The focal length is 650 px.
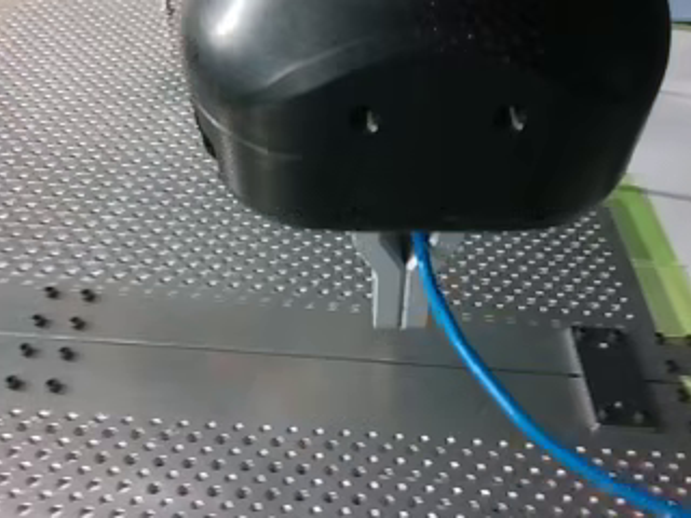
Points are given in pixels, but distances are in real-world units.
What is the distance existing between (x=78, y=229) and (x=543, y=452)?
17.60 inches

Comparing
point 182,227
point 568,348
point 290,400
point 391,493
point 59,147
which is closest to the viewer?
point 391,493

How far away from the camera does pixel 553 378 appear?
543mm

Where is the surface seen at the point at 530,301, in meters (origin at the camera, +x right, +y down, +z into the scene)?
(0.170, 0.039, 0.602)

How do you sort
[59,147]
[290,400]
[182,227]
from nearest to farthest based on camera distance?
[290,400] → [182,227] → [59,147]

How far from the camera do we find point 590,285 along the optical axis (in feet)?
2.044

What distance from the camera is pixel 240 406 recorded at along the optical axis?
1.628 feet

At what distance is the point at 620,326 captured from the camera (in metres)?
0.589

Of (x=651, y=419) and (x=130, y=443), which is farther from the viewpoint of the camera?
(x=651, y=419)

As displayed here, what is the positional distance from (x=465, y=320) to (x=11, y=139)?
1.638 ft

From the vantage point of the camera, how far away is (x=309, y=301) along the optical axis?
576 mm

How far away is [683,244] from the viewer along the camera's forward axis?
0.677m

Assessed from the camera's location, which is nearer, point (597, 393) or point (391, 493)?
point (391, 493)

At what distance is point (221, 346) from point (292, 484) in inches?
5.21

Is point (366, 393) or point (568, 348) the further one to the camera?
point (568, 348)

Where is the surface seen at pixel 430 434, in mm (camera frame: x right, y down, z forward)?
(65, 134, 495)

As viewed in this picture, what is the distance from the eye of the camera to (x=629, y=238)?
26.60 inches

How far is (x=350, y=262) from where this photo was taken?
616mm

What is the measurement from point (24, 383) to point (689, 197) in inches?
27.32

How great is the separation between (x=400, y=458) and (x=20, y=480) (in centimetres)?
26.2

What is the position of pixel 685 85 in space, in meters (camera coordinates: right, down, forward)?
(0.479, -0.245, 0.931)

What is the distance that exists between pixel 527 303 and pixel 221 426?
296 millimetres

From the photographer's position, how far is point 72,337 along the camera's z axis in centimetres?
52.5
